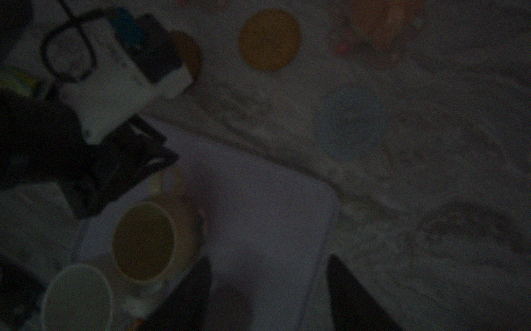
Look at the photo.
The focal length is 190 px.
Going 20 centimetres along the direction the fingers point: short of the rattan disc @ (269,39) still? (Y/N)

Y.

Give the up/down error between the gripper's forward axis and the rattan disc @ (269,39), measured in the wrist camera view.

Should be 12.1 centimetres up.

